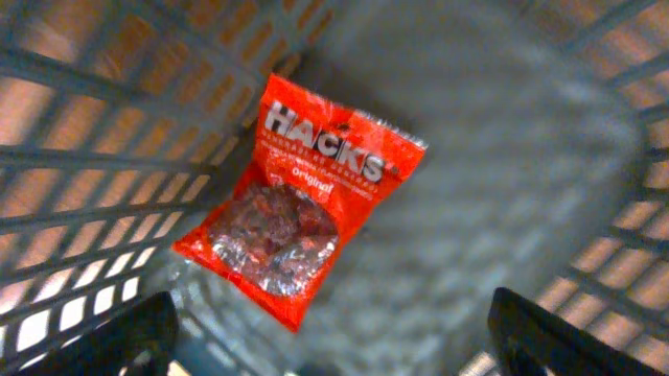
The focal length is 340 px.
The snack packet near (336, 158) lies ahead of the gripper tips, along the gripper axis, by 14 centimeters.
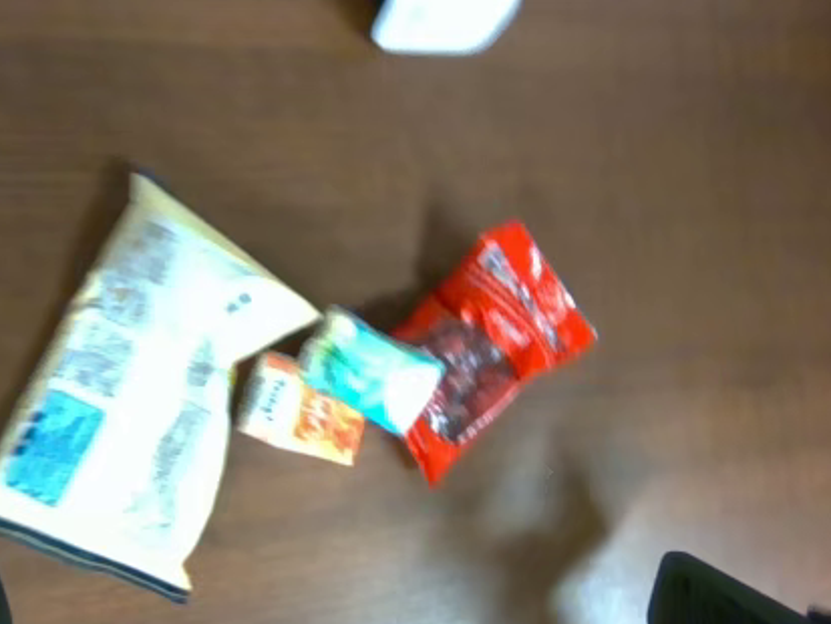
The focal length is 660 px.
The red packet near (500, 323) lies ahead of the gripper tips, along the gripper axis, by 34 centimeters.
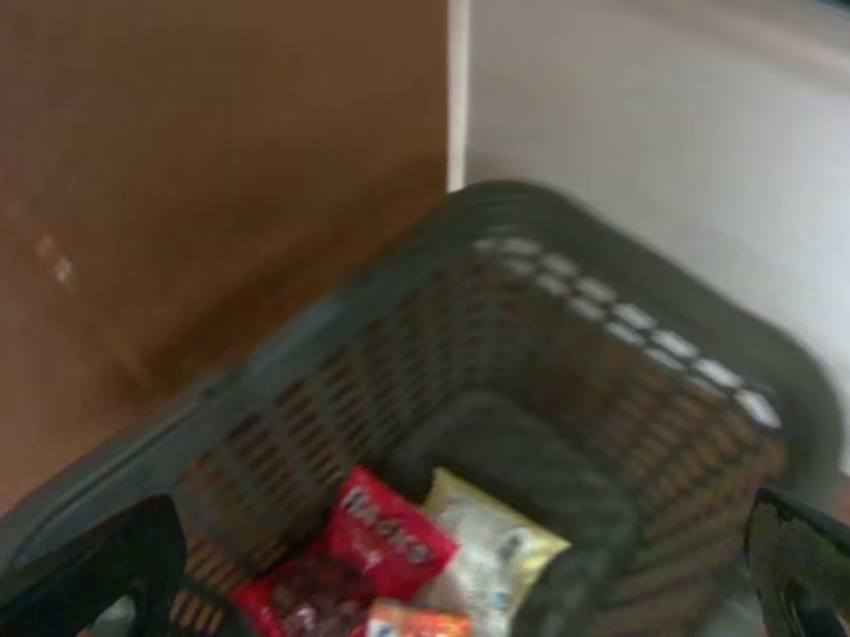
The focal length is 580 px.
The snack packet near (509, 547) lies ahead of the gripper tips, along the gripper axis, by 28 centimeters.
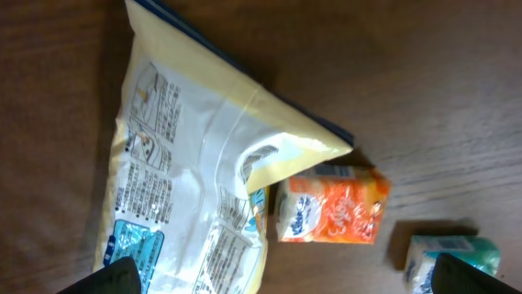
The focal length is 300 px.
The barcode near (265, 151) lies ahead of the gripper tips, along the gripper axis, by 7 centimeters.
